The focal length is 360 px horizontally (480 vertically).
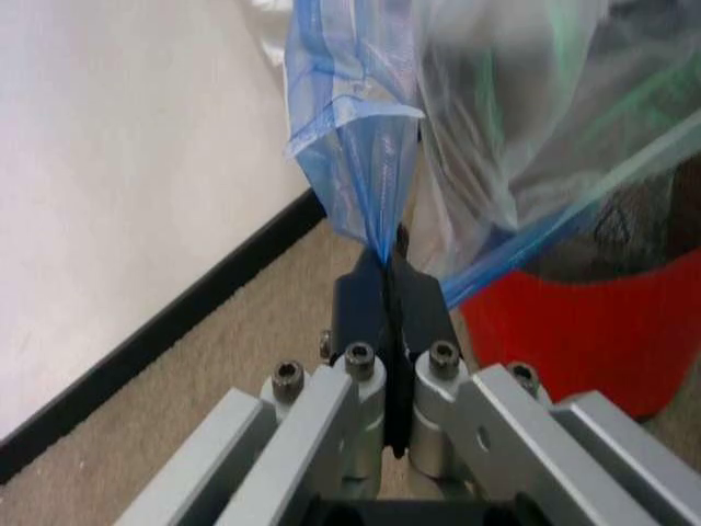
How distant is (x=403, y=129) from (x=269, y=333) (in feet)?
1.357

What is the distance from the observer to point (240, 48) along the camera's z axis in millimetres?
444

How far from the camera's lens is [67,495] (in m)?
0.476

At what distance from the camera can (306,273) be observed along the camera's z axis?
0.529m

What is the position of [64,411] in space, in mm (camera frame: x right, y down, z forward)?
(-421, 162, 517)

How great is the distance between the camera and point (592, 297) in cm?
20.5

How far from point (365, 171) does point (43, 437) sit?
64.8cm

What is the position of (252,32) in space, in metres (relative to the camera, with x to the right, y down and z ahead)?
(-0.122, -0.217, 0.442)

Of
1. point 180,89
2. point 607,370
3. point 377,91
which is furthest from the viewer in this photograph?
point 180,89

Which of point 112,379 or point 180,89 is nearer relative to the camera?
point 180,89

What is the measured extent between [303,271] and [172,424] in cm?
23.5

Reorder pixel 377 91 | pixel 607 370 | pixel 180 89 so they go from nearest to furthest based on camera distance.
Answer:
1. pixel 377 91
2. pixel 607 370
3. pixel 180 89

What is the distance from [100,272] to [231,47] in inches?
11.11

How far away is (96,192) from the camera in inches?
17.11

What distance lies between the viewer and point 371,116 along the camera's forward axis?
0.366 ft

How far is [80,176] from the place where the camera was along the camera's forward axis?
1.384 feet

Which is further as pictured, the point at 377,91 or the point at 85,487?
the point at 85,487

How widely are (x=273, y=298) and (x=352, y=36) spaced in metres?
0.436

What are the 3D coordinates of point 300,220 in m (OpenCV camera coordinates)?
(-0.078, -0.052, 0.563)

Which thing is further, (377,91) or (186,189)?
(186,189)

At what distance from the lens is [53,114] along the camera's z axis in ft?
1.279

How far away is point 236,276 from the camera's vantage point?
55.1 centimetres

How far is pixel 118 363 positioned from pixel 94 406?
0.066 m
